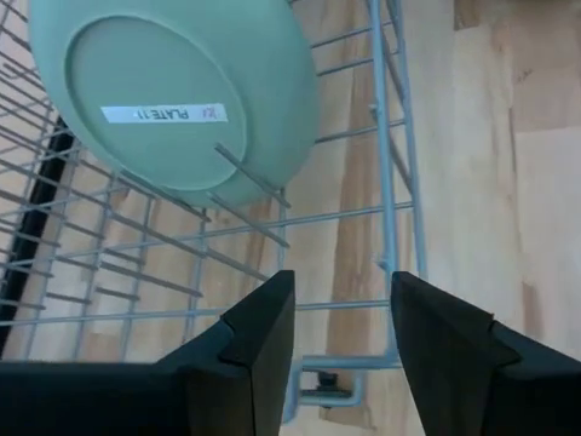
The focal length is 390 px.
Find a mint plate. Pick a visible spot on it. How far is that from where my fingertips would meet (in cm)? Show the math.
Where the fingertips would meet: pixel (343, 290), depth ≈ 11.0 cm
Mint plate: pixel (177, 103), depth ≈ 22.9 cm
Ahead = object depth - fingertip depth = 22.9 - 11.0 = 11.9 cm
Right of the fingertips ≈ -8.6 cm
Down from the fingertips ≈ -8.8 cm
Total distance = sqrt(ahead^2 + right^2 + down^2) = sqrt(11.9^2 + (-8.6)^2 + (-8.8)^2) = 17.1 cm
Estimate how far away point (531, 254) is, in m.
0.26
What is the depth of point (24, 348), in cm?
43.7
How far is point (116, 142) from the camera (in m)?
0.26
